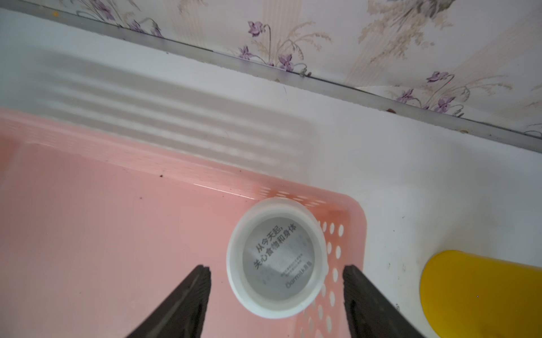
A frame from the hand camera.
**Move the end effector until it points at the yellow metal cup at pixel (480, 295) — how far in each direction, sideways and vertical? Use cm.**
right: 17; down: 7

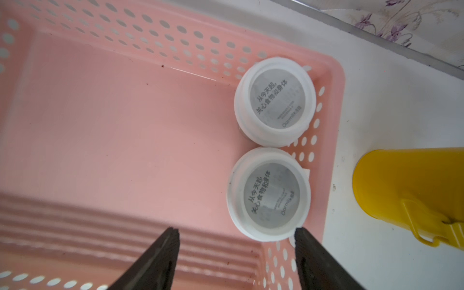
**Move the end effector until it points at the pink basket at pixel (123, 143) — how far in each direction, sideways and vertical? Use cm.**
left: 13; up: 0

